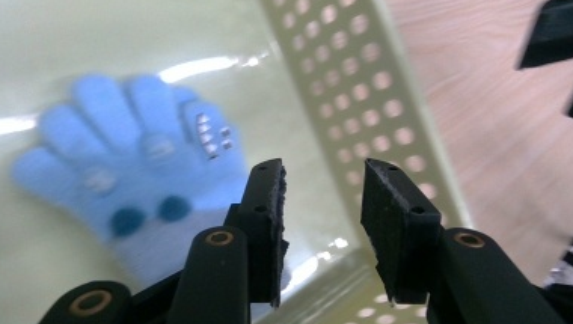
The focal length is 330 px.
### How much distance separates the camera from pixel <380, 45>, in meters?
0.160 m.

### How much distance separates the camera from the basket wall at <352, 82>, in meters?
0.182 m.

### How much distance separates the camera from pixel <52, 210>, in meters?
0.154 m.

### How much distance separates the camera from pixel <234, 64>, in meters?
0.211 m.

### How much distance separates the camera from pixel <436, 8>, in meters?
0.326 m.

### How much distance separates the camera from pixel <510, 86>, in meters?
0.366 m.

